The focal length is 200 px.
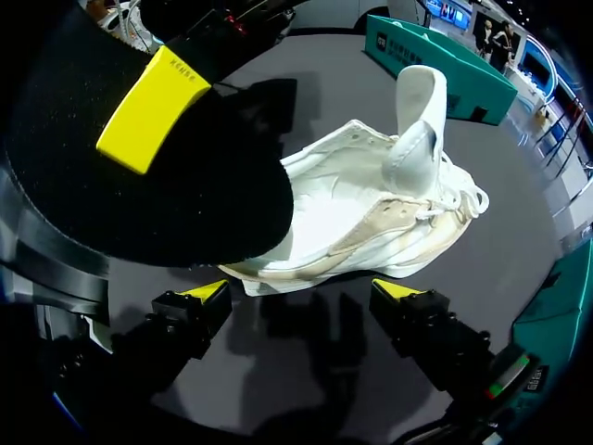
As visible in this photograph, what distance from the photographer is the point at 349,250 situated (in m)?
0.108

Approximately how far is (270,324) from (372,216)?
0.146 metres

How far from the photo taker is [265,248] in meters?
0.095

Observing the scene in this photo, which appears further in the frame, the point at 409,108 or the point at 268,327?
the point at 268,327

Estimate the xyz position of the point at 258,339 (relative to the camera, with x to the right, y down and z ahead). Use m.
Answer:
(-0.042, 0.125, 0.162)

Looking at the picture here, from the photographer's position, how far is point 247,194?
9.1cm

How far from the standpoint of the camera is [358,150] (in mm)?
132

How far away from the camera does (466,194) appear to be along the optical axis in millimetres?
119

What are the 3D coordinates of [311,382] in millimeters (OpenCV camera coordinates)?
(11, 166, 139)

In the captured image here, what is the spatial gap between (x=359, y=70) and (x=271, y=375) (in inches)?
22.70

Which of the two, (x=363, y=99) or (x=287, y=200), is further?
(x=363, y=99)

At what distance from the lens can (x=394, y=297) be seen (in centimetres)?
8.5

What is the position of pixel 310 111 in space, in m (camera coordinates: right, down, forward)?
(0.017, -0.168, 0.295)

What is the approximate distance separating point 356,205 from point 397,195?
80 millimetres

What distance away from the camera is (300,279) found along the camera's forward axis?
121 millimetres

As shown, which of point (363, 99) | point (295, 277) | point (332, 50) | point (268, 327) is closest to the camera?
point (295, 277)

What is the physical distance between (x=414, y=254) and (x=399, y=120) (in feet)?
0.345

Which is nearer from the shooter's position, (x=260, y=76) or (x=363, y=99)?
(x=363, y=99)

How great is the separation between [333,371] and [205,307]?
150 mm

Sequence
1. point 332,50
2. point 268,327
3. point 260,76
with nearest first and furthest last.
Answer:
point 268,327 → point 260,76 → point 332,50

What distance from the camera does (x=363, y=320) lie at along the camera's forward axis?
164 millimetres

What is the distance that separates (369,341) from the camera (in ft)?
0.505

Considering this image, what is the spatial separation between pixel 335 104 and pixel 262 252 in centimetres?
30.6
